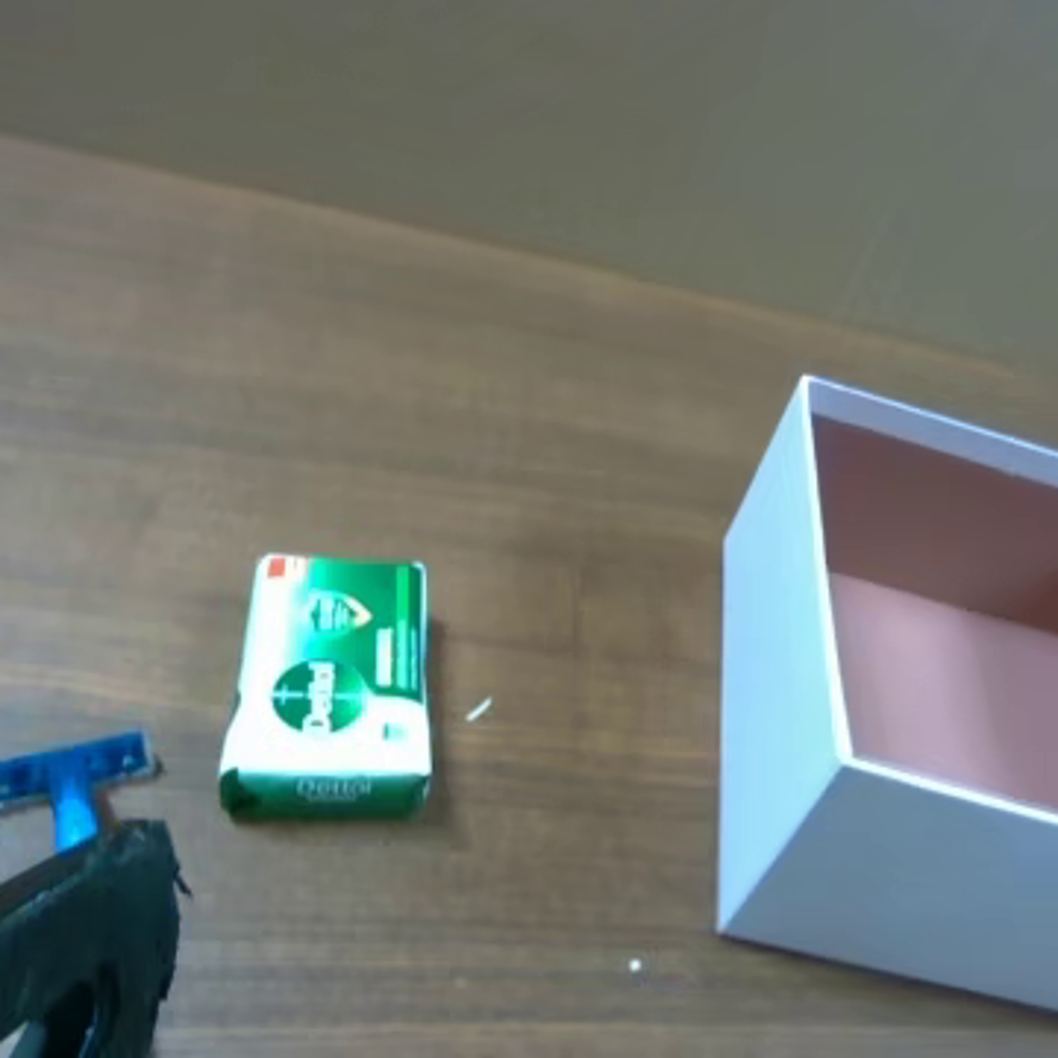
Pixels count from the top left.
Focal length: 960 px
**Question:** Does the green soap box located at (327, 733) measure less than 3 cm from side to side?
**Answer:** No.

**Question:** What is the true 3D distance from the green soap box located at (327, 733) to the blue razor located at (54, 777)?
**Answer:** Approx. 7.1 cm.

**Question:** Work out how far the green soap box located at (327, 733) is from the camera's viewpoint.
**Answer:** Approx. 27.2 cm.

